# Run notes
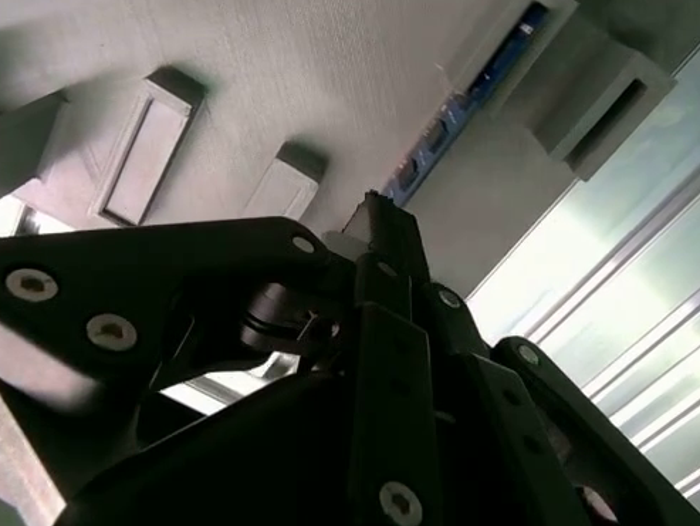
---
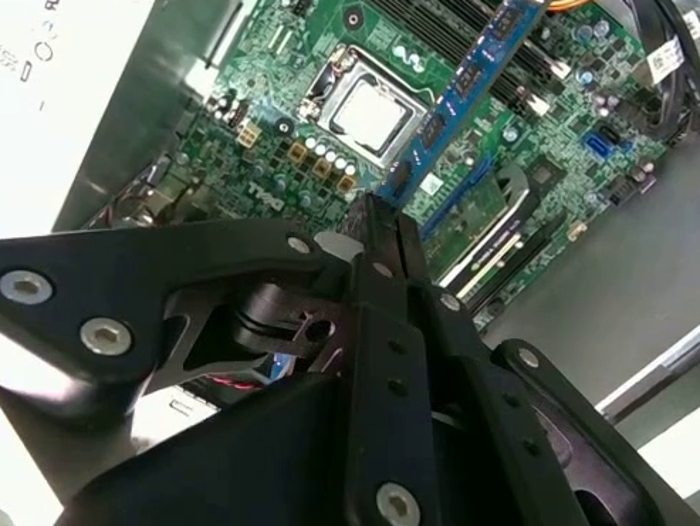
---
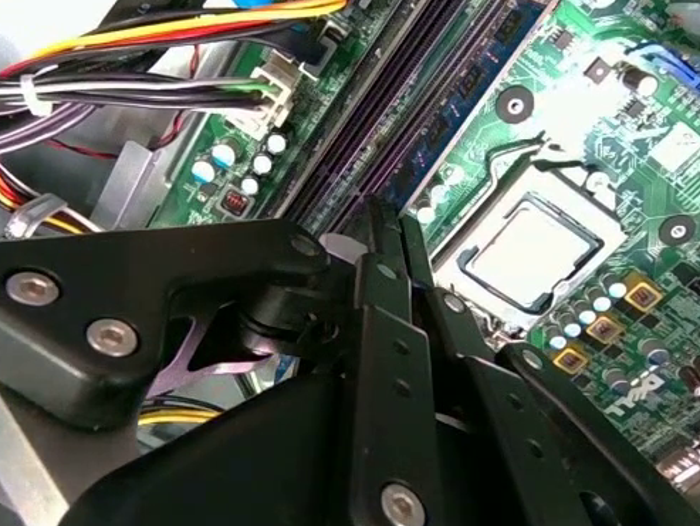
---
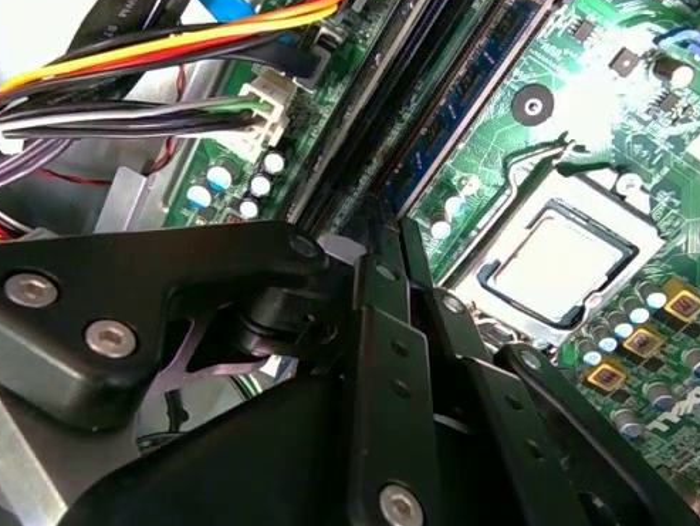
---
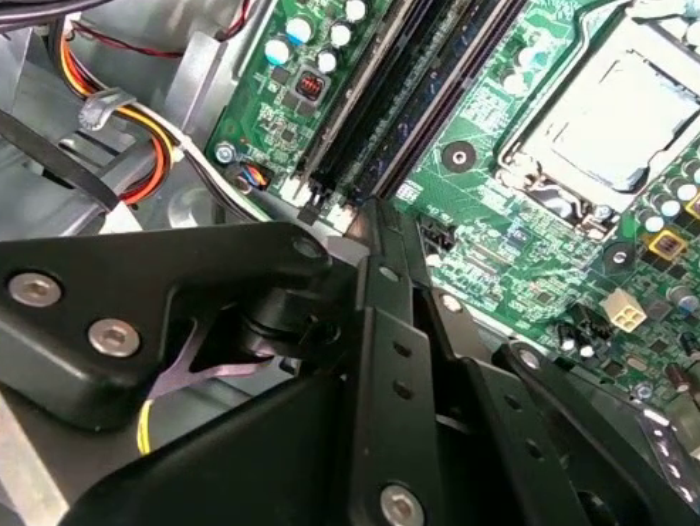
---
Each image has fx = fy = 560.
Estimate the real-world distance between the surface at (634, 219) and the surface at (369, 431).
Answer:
About 6.9 inches
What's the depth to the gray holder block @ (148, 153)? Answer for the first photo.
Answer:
About 7.3 inches
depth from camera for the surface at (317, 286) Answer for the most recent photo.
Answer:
About 4.6 inches
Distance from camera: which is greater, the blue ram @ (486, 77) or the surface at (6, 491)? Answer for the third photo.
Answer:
The blue ram @ (486, 77)
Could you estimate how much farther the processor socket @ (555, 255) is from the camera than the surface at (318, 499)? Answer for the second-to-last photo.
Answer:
About 4.4 inches
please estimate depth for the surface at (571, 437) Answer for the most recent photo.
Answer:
About 4.2 inches
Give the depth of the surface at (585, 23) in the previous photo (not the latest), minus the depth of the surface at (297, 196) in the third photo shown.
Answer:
-1.5 inches
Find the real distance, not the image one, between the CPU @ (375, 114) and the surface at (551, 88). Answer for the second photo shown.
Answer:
About 3.9 inches
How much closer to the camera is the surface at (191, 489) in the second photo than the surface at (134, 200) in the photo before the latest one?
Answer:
5.2 inches
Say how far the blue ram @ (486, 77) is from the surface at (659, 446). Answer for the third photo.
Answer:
About 7.2 inches
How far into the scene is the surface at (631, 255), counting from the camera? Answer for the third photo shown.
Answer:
About 8.0 inches
